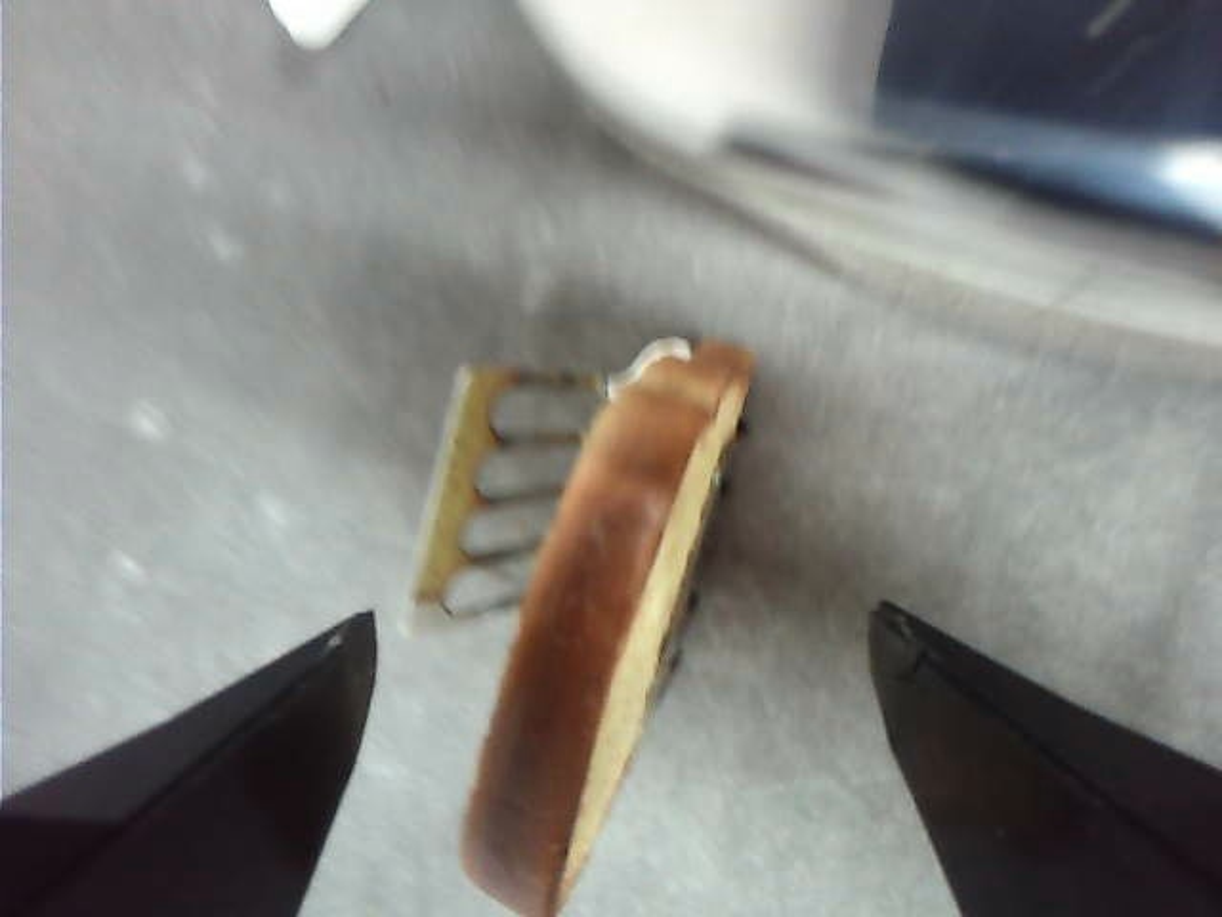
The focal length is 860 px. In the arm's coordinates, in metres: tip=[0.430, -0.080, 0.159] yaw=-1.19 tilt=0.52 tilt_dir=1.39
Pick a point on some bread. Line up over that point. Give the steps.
Bread: pixel (602, 631)
Going straight down, the gripper lands at: (635, 628)
Gap right in the picture ≈ -0.005 m
Gap up in the picture ≈ -0.001 m
Picture right, in the arm's axes = (cos(yaw), sin(yaw)) = (cos(-1.19), sin(-1.19)) = (0.372, -0.928)
Picture up, in the arm's axes = (-sin(yaw), cos(yaw)) = (0.928, 0.372)
Move = gap right * picture right + gap up * picture up = -0.005 * (0.372, -0.928) + (-0.001) * (0.928, 0.372) = (-0.003, 0.004) m
Target = tip + move = (0.430, -0.080) + (-0.003, 0.004) = (0.427, -0.076) m
Distance to move = sqrt((-0.003)^2 + 0.004^2) = 0.005 m
Already lined up (within 0.02 m)? 0.005 < 0.02, so yes
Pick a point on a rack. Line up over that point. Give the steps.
Rack: pixel (501, 501)
Going straight down, the gripper lands at: (635, 628)
Gap right in the picture ≈ -0.107 m
Gap up in the picture ≈ -0.001 m
Picture right, in the arm's axes = (cos(yaw), sin(yaw)) = (cos(-1.19), sin(-1.19)) = (0.372, -0.928)
Picture up, in the arm's axes = (-sin(yaw), cos(yaw)) = (0.928, 0.372)
Move = gap right * picture right + gap up * picture up = -0.107 * (0.372, -0.928) + (-0.001) * (0.928, 0.372) = (-0.041, 0.099) m
Target = tip + move = (0.430, -0.080) + (-0.041, 0.099) = (0.389, 0.019) m
Distance to move = sqrt((-0.041)^2 + 0.099^2) = 0.107 m
Already lined up (within 0.02 m)? 0.107 >= 0.02, so no
